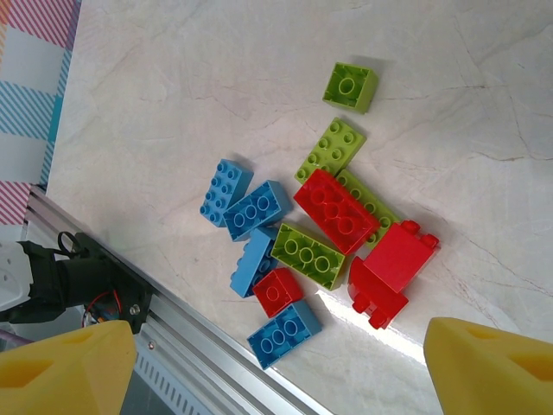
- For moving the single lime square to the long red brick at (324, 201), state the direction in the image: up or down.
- Down
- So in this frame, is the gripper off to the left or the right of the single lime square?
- Left
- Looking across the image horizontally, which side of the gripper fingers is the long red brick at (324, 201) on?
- Right
